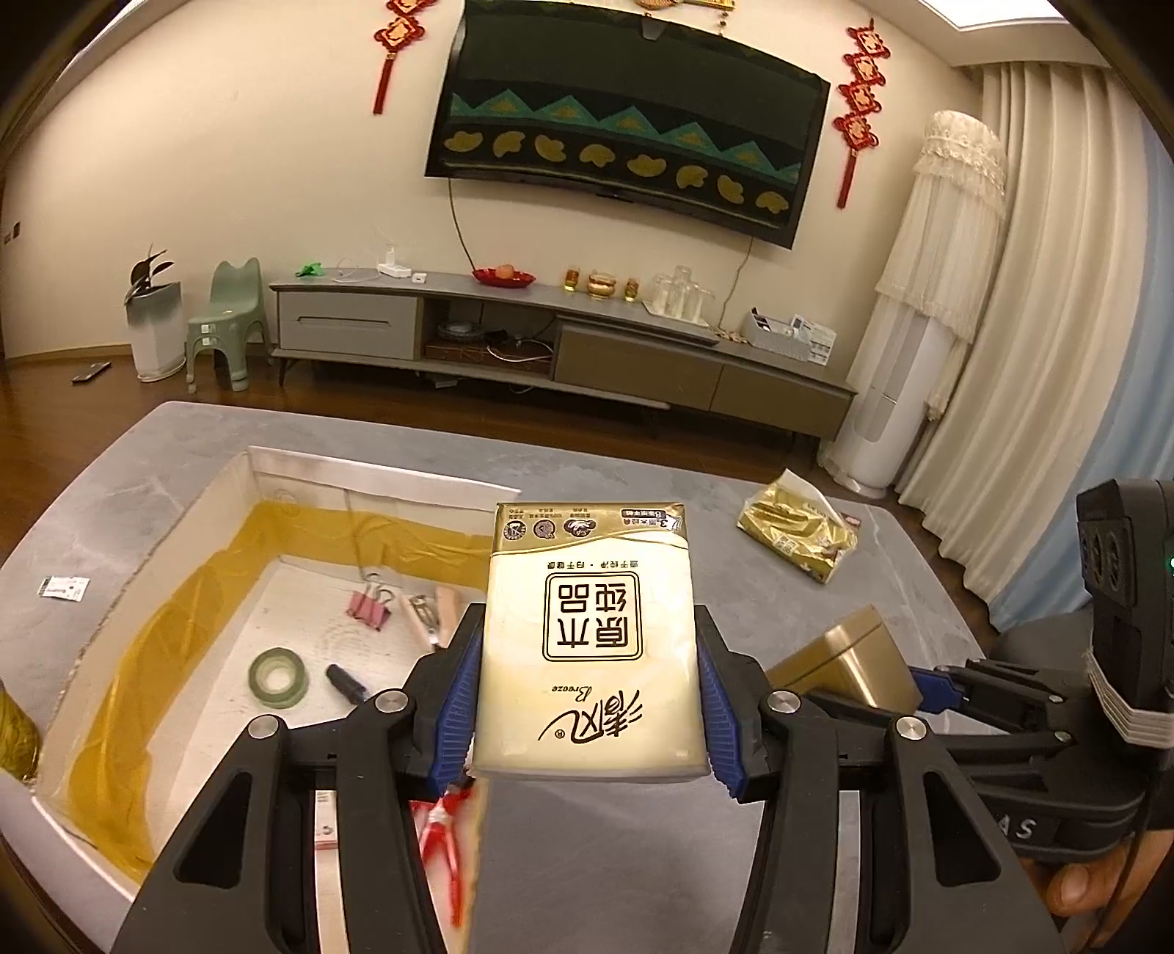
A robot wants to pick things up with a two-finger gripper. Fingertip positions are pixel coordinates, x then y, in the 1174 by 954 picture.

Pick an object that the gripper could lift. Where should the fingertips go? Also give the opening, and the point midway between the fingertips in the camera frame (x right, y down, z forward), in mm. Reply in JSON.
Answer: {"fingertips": [[242, 703], [315, 658]], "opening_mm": 72, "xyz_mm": [-223, 133, 252]}

